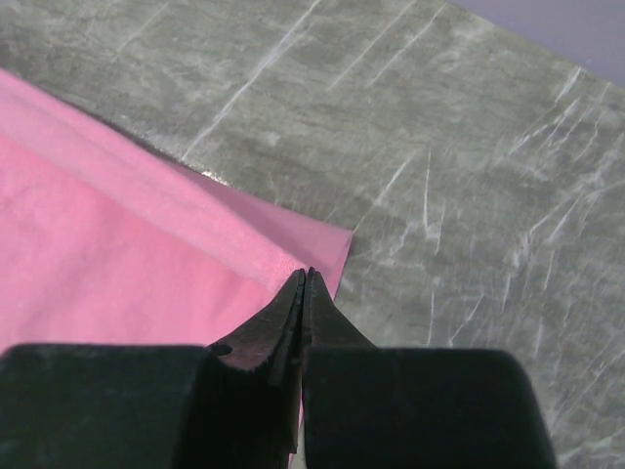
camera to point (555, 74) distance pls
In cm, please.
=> 25.0 centimetres
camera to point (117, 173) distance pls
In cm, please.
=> 24.0 centimetres
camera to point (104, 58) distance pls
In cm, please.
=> 24.5 centimetres
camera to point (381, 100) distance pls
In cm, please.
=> 24.8 centimetres
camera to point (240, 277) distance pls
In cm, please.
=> 24.6 centimetres
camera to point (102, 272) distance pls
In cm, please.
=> 24.4 centimetres
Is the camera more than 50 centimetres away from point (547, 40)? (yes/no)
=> no
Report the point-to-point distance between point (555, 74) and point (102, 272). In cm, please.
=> 32.1 centimetres
